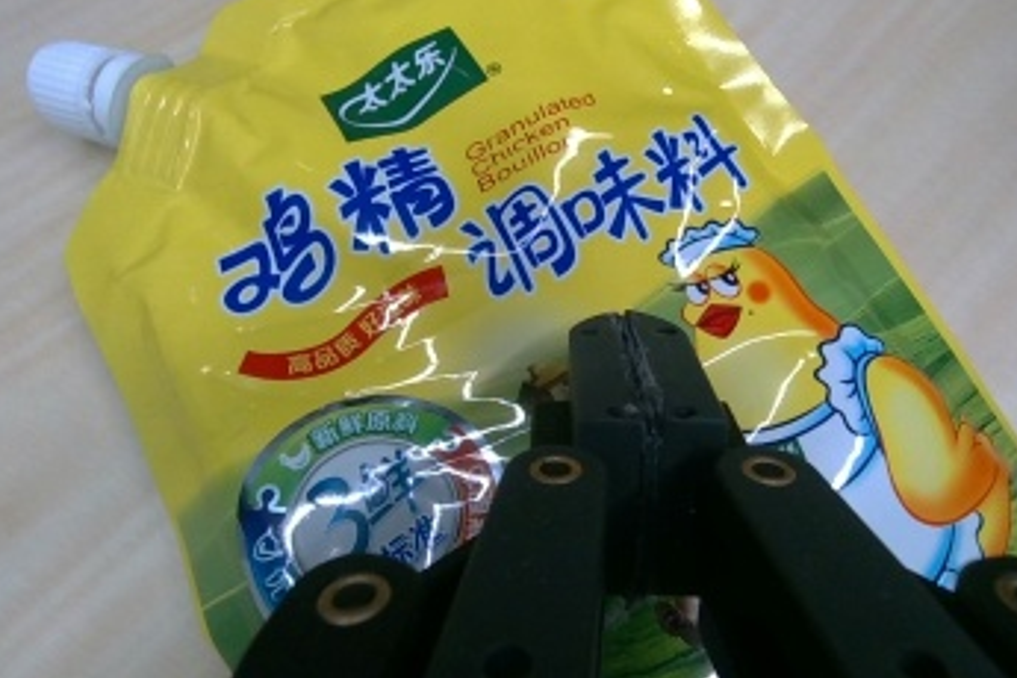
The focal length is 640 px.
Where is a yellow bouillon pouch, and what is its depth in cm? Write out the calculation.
Pixel: (532, 296)
Edge pixels: (96, 334), (904, 266)
Span in the image = sqrt((904 - 96)^2 + (334 - 266)^2) = 811 px
Real span: about 15.6 cm
Distance from the camera = focal length * real span / span in the image = 640 * 15.6 / 811 = 12.3 cm
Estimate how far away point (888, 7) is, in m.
0.174
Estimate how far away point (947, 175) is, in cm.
15.5
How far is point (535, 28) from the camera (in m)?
0.140
